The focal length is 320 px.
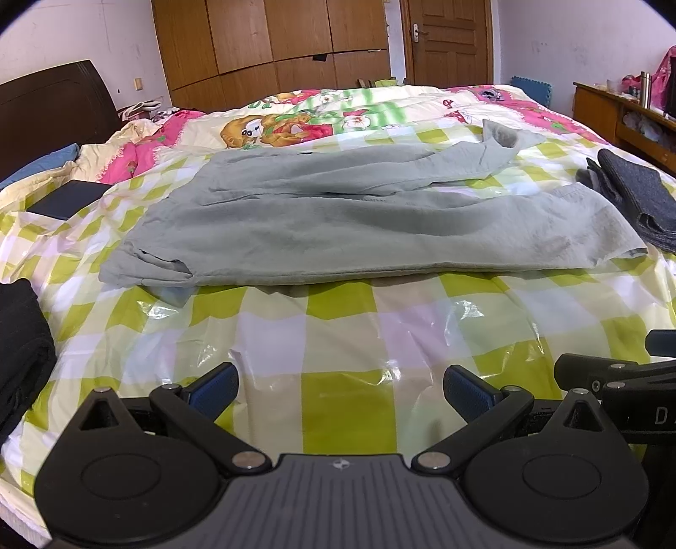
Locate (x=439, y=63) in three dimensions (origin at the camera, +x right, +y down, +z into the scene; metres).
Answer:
(0.915, -2.137, 2.264)

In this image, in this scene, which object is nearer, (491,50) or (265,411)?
(265,411)

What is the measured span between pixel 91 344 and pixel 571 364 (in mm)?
371

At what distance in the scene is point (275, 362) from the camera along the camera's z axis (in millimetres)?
203

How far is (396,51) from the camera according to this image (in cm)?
218.6

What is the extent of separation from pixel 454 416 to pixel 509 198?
0.29 metres

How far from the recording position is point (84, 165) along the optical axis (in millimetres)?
660

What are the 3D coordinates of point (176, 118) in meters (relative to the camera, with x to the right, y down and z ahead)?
(-0.696, -0.740, 1.052)

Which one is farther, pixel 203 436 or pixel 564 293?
pixel 564 293

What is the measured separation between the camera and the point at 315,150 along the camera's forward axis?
0.57 m

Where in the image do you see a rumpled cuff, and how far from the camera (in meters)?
(502, 135), 0.477 meters

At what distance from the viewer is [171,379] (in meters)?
0.20

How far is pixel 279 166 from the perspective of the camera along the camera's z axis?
0.45 m

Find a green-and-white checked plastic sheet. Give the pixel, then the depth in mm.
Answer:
(338, 333), 222 mm

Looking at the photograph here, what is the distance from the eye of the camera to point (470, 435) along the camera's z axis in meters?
0.07

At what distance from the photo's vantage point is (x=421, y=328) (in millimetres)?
218

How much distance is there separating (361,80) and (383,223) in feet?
7.08

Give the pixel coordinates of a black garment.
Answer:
[21,350]

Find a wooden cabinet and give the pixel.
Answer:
(621,112)

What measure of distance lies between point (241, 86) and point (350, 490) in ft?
8.21

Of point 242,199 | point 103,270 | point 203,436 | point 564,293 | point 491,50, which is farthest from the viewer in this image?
point 491,50
